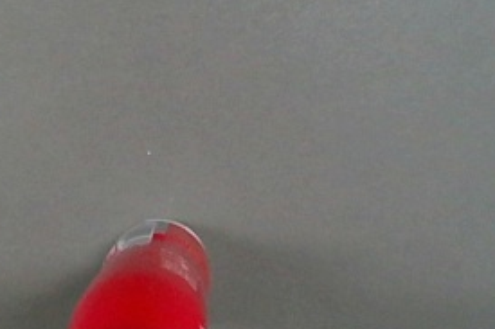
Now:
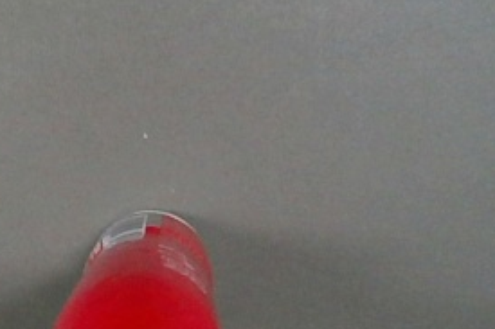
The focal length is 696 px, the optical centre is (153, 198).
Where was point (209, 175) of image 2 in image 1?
[203, 187]
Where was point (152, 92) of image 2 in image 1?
[154, 116]
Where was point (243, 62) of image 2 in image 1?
[233, 91]
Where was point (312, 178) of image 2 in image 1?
[290, 191]
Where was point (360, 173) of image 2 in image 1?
[332, 187]
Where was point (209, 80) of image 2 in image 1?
[203, 106]
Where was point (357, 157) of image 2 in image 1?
[329, 173]
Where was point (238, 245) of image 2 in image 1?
[227, 246]
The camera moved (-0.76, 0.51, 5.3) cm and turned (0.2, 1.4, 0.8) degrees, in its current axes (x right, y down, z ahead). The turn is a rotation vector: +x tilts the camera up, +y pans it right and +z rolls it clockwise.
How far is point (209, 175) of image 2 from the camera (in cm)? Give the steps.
Match in image 1: (203, 187)
Lens distortion: small
With the camera's turn undone = (203, 187) rotated by (-0.2, -1.4, -0.8) degrees = (186, 189)
Parallax in x = 186 - 209 = -23 px
Pixels from centre = 186 - 153 = 33 px
Depth = (focal length × move right - pixels from centre × move ahead) / parallax = (696 × (-0.76) - 33 × 5.3) / (-23) = (-528.96 - 174.9) / (-23) = -703.86 / (-23) = 30.6 cm
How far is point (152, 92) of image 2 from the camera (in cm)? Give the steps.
Match in image 1: (154, 116)
Lens distortion: small
With the camera's turn undone = (154, 116) rotated by (-0.2, -1.4, -0.8) degrees = (136, 119)
Parallax in y = 119 - 92 = 27 px
Pixels from centre = 119 - 198 = -79 px
Depth = (focal length × move down - pixels from centre × move ahead) / parallax = (696 × 0.51 - (-79) × 5.3) / 27 = (354.96 - (-418.7)) / 27 = 773.66 / 27 = 28.7 cm
